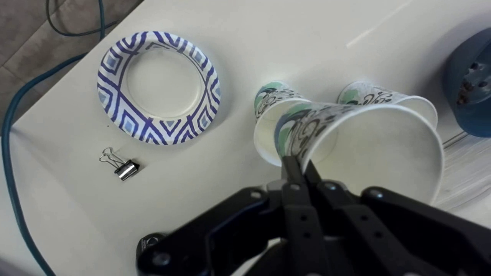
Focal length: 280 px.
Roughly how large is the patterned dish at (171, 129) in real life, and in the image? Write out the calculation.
True size ≈ 14.8 cm
Edges: (97, 87), (219, 87)
Size in pixels = 219 − 97 = 122 px
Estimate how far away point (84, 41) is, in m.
1.166
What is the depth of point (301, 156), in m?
0.157
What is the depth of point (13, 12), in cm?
108.3
